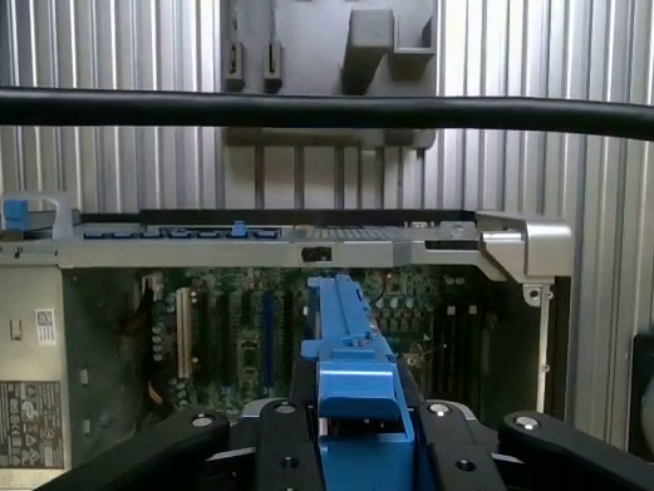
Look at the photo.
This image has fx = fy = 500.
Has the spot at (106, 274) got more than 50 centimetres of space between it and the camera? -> No.
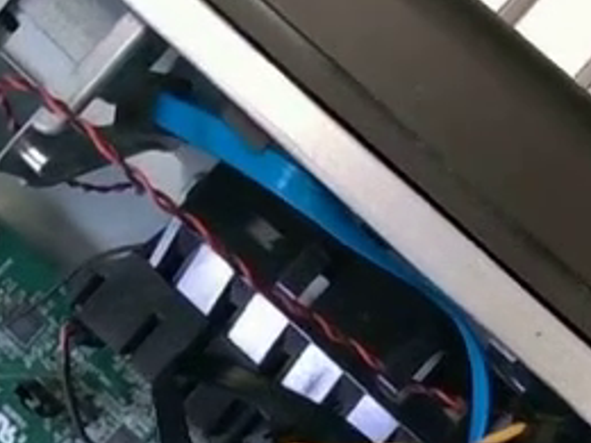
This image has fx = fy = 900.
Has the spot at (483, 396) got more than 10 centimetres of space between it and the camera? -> Yes.
